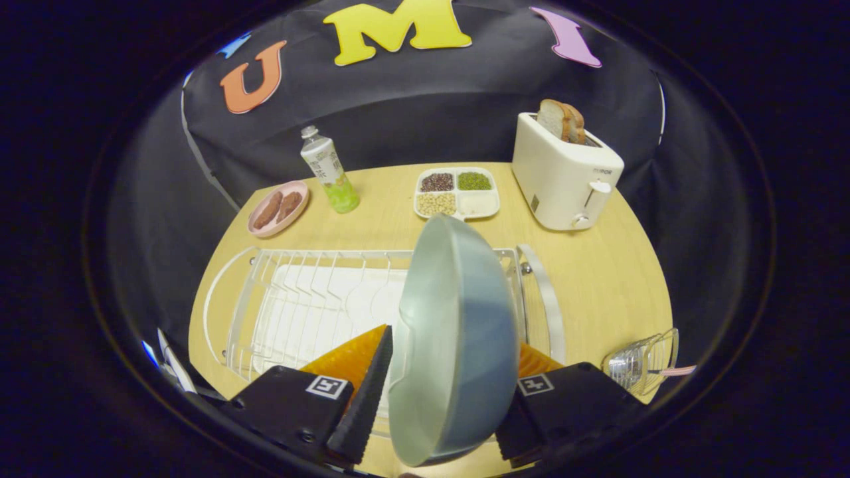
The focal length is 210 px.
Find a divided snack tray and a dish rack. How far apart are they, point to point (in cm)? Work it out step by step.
Divided snack tray: at (467, 210), depth ≈ 40.0 cm
Dish rack: at (320, 296), depth ≈ 30.2 cm
Difference in the image plane ≈ 30.1 cm
Depth difference = 40.0 - 30.2 = 9.8 cm
Straight-line distance = √(difference in the image plane² + depth difference²) = √(30.1² + 9.8²) = 31.7 cm
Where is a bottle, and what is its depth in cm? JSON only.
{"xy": [320, 157], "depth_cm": 31.0}
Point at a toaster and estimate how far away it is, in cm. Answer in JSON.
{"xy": [568, 173], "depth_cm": 23.7}
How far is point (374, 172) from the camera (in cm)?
56.5
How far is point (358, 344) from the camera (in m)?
0.11
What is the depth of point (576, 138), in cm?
23.9
